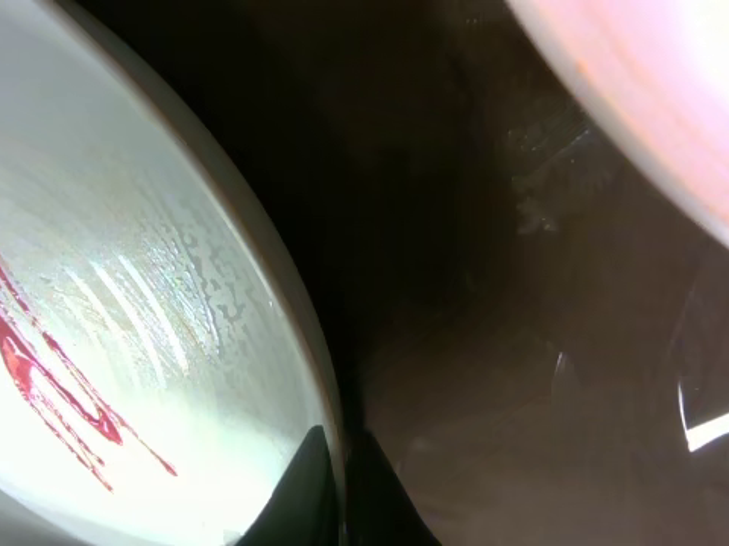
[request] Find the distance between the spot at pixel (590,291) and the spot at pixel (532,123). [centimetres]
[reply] About 2.6 centimetres apart.
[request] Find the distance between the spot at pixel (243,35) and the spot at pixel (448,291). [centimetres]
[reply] About 5.0 centimetres apart.
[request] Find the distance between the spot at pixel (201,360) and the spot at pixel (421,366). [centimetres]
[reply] About 4.6 centimetres apart.
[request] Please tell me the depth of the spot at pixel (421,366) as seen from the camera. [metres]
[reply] Looks like 0.088 metres.
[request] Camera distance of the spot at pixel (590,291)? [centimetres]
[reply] Maybe 7.4 centimetres.
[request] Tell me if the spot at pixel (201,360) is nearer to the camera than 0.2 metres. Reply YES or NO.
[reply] YES
